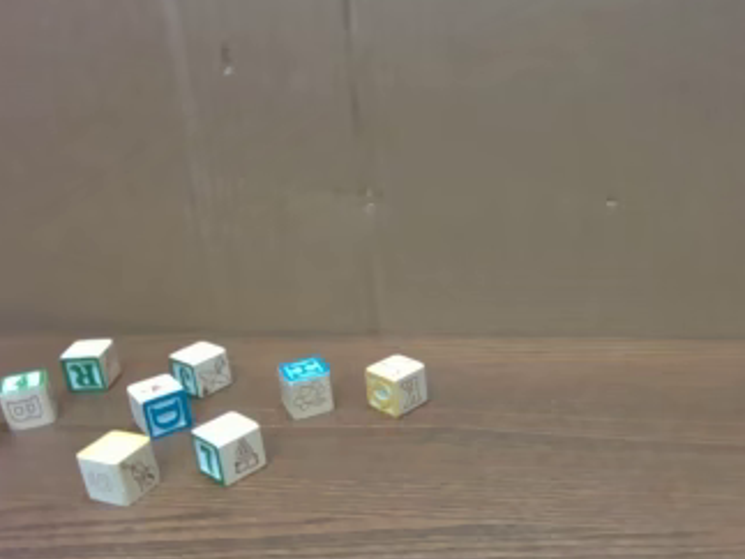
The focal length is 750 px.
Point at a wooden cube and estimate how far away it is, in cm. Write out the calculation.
Location: (116, 463)
Edges: (107, 435), (131, 505)
Size in the image = √((131 - 107)² + (505 - 435)²) = 74 px
True size ≈ 4.4 cm
Distance = focal length · true size / size in the image = 750 · 4.4 / 74 = 44.6 cm
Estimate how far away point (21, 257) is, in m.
0.68
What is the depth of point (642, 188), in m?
0.58
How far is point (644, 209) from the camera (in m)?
0.58
